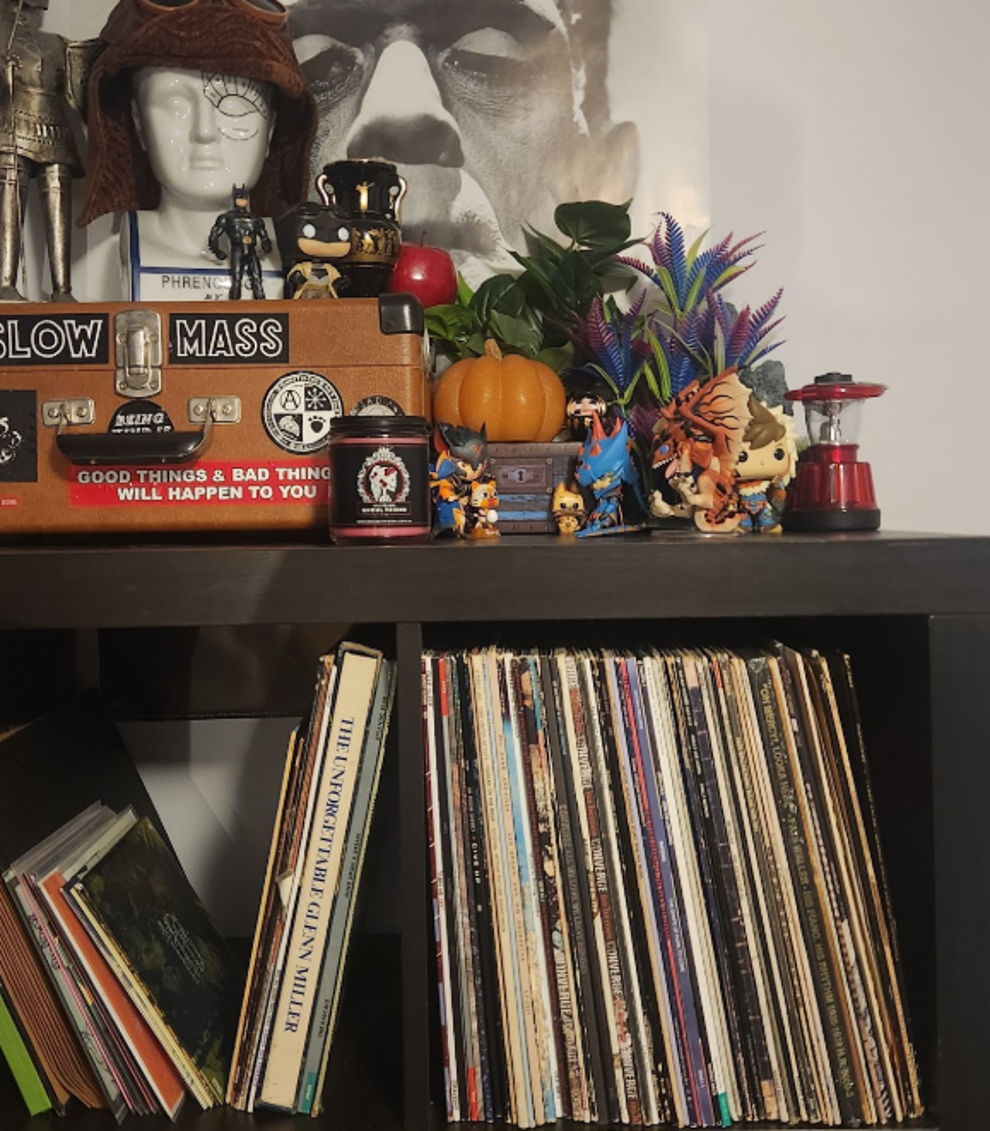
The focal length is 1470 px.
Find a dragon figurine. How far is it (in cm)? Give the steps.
Location: (703, 450)
Edge pixels: (698, 527), (713, 378)
Size in the image = √((713 - 698)² + (527 - 378)²) = 150 px
Actual size ≈ 10.6 cm
Depth = focal length · actual size / size in the image = 1470 · 10.6 / 150 = 103.9 cm
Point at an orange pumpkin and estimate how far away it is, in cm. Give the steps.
Location: (501, 397)
Edge pixels: (436, 385), (563, 408)
Size in the image = √((563 - 436)² + (408 - 385)²) = 129 px
Actual size ≈ 9.9 cm
Depth = focal length · actual size / size in the image = 1470 · 9.9 / 129 = 112.8 cm
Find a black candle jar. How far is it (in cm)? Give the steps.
Location: (380, 479)
Edge pixels: (378, 416), (380, 541)
Size in the image = √((380 - 378)² + (541 - 416)²) = 125 px
Actual size ≈ 8.2 cm
Depth = focal length · actual size / size in the image = 1470 · 8.2 / 125 = 96.4 cm
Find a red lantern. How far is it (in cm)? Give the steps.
Location: (833, 459)
Edge pixels: (830, 529), (835, 373)
Size in the image = √((835 - 830)² + (529 - 373)²) = 156 px
Actual size ≈ 11.4 cm
Depth = focal length · actual size / size in the image = 1470 · 11.4 / 156 = 107.4 cm
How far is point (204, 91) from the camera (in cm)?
114.1
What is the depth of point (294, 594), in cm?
92.9
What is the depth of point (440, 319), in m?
1.197
